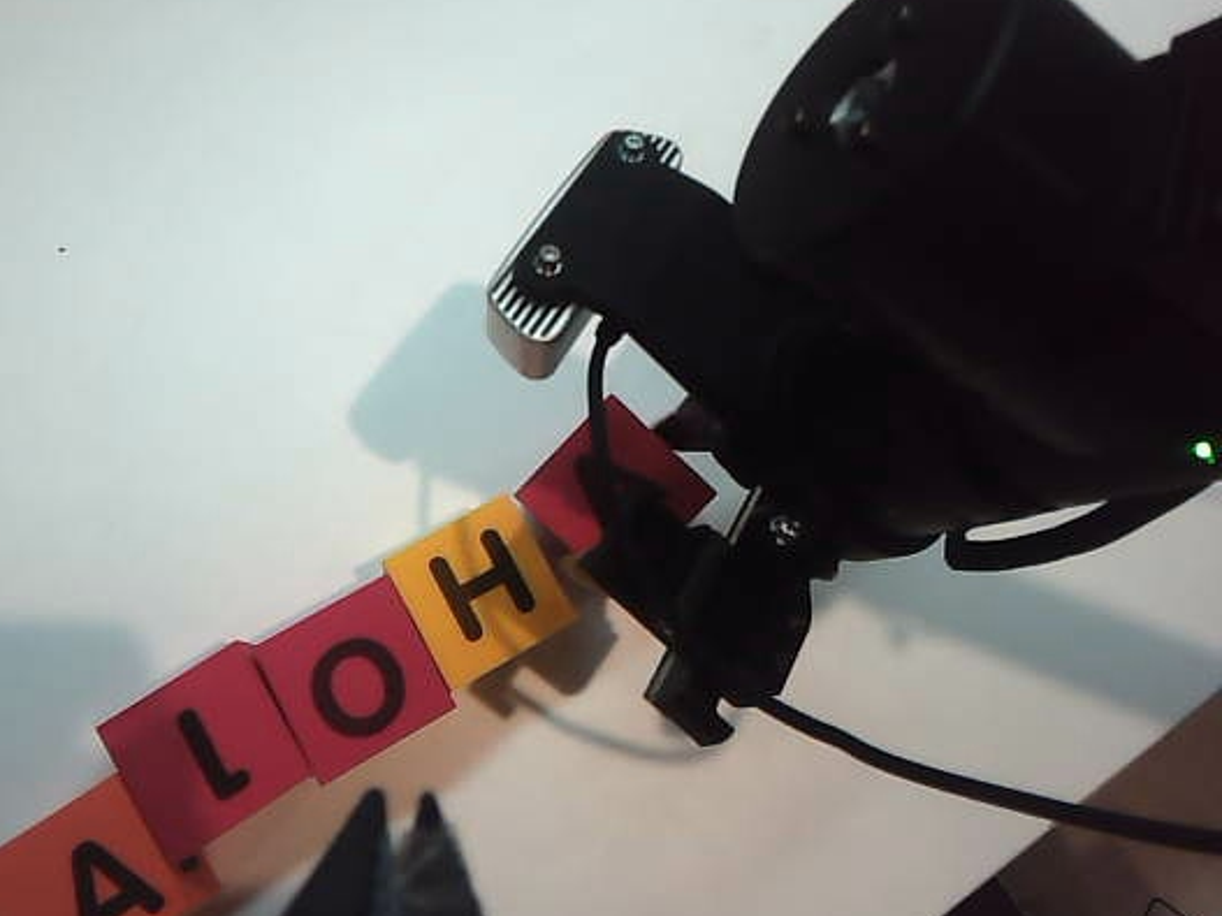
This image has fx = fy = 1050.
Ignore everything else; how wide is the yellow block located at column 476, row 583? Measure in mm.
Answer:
49 millimetres.
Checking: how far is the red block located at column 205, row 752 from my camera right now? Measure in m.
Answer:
0.342 metres.
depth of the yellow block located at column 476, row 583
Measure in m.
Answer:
0.363 metres.
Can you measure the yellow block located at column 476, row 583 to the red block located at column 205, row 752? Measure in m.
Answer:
0.103 metres.
